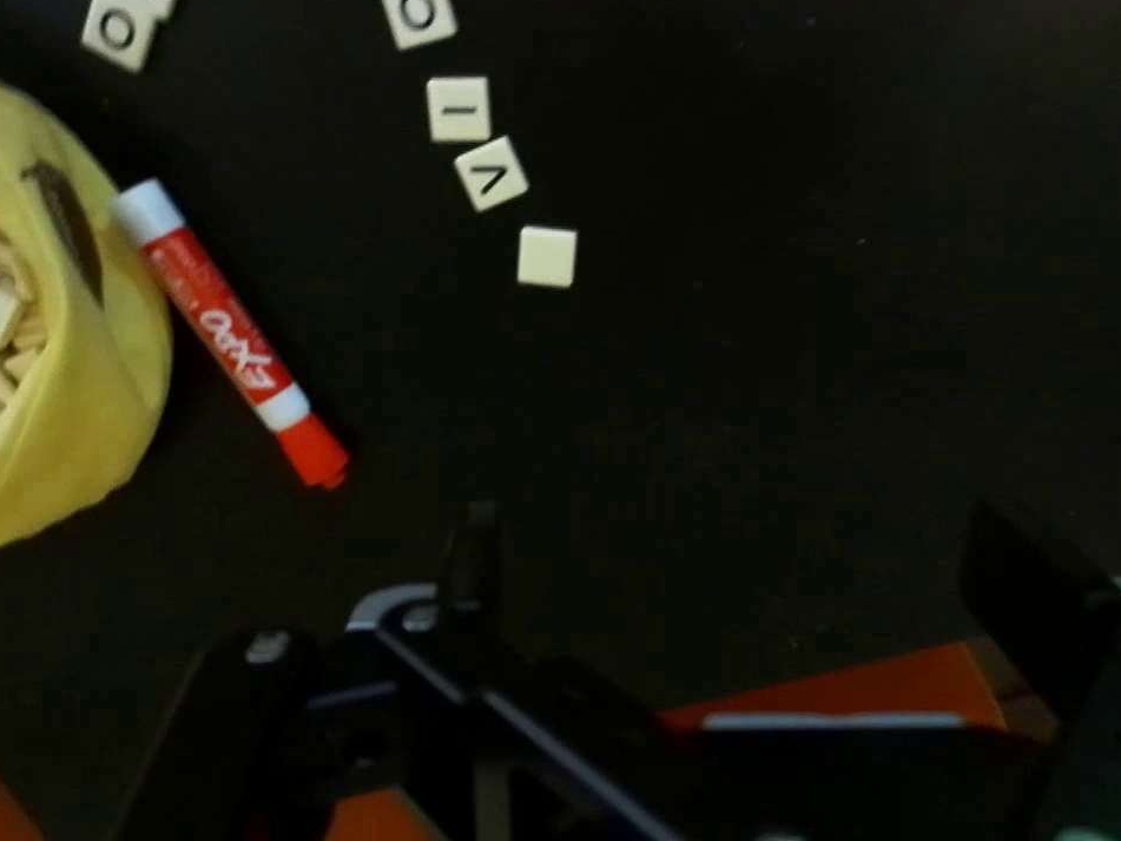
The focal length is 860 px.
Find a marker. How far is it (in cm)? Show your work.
Position in the image: (143, 208)
Edges: (130, 190), (334, 487)
Span in the image = sqrt((334 - 130)**2 + (487 - 190)**2) = 360 px
Actual span ~ 12.1 cm
Distance from the camera = focal length * actual span / span in the image = 860 * 12.1 / 360 = 28.9 cm
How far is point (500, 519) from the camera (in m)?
0.340
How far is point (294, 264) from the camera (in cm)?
30.5
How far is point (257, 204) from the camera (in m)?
0.298
